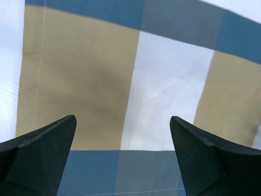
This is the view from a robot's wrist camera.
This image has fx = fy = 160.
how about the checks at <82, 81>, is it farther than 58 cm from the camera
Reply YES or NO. NO.
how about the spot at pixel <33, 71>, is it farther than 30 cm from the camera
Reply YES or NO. NO.
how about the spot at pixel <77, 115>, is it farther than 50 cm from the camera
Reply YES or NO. NO.
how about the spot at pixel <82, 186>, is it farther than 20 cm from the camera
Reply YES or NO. YES.
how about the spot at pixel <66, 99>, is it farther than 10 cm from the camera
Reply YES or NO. YES.
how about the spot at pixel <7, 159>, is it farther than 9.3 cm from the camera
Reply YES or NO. NO.
